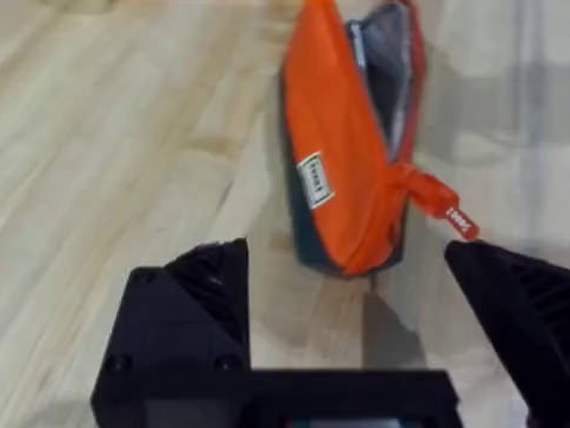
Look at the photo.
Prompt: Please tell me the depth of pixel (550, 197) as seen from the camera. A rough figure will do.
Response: 389 mm

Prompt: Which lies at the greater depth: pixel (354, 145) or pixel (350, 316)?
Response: Pixel (350, 316)

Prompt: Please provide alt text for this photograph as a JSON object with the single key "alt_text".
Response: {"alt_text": "An orange and dark zippered pouch lying on a light wooden surface, seen between the black fingers of a gripper."}

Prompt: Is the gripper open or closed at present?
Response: The gripper is open.

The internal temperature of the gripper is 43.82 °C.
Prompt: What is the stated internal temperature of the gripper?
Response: 43.82 °C

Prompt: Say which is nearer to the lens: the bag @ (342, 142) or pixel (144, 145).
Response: The bag @ (342, 142)

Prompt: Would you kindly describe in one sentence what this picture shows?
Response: An unzipped orange pouch with a dark base rests on a pale wood-grain surface, with black gripper fingers visible in the foreground.

